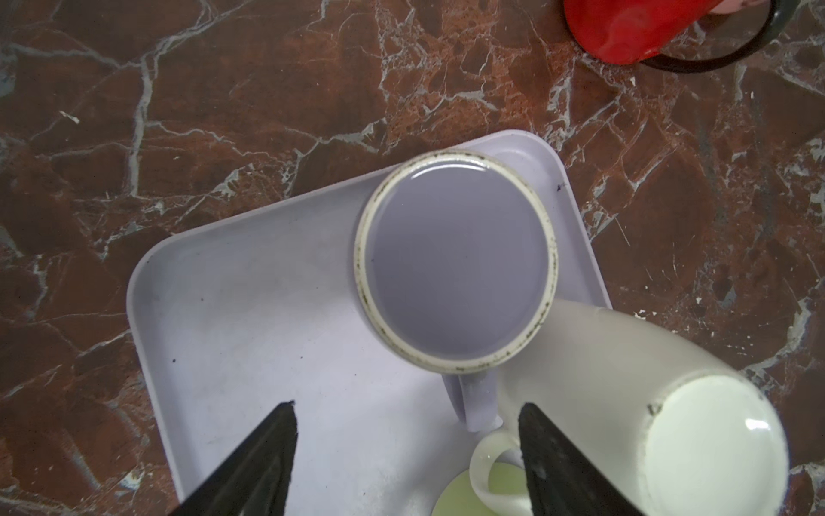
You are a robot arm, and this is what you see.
**Question:** What's the minimum gripper opening that fits around the mug at 456,256 (cm)?
**Answer:** 7.1

**Question:** Camera-to-dark handle at 671,63 range (cm)?
**Answer:** 18.9

**Question:** Which object, the tray at 250,330 or the mug at 456,256, has more distance to the camera?
**Answer:** tray

**Question:** Find the real distance, not the image one, between the mug at 456,256 and the dark handle at 671,63. I need it in cm.
**Answer:** 21.2

